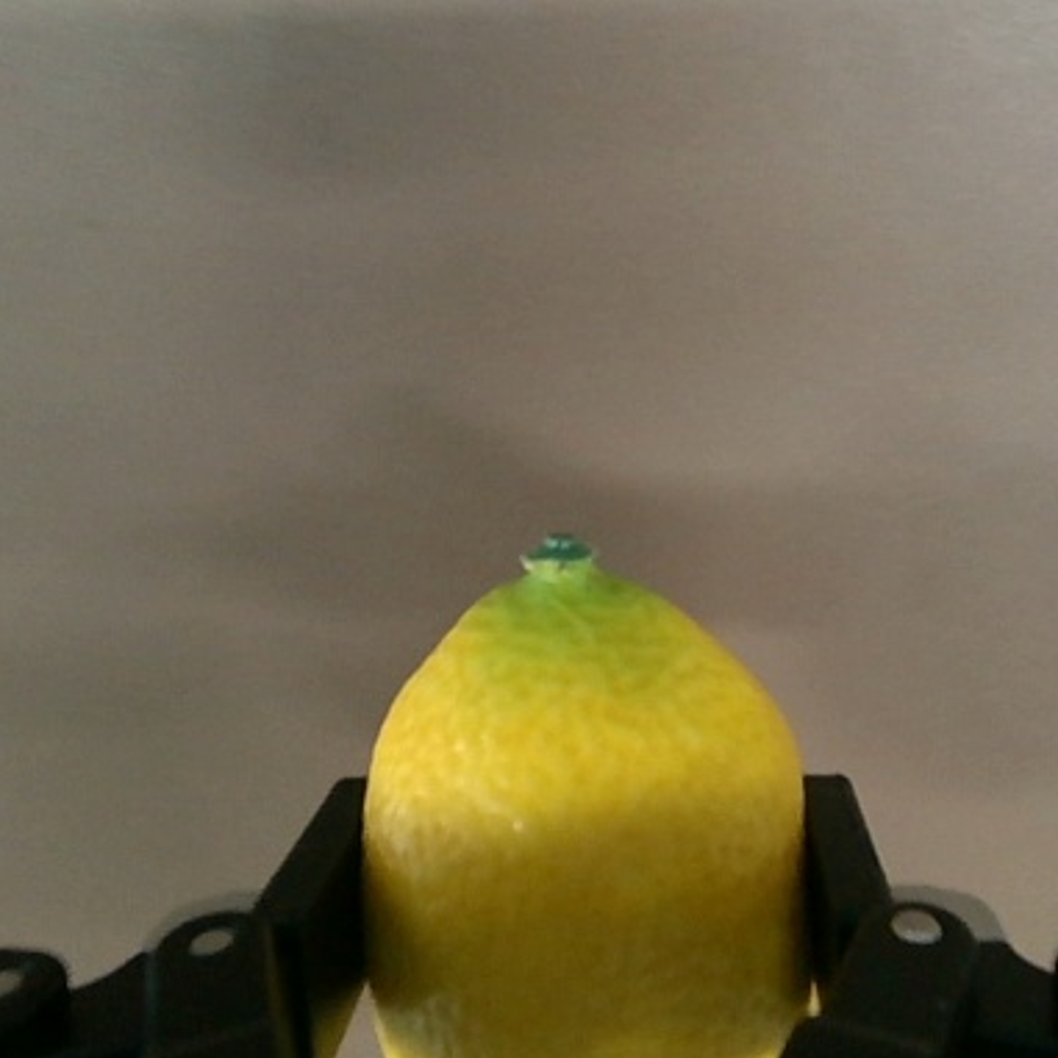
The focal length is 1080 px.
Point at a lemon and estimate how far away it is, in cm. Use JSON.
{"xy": [581, 817], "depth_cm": 11.5}
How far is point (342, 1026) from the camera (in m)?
0.132
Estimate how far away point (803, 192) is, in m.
0.203
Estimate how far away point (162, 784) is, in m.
0.275
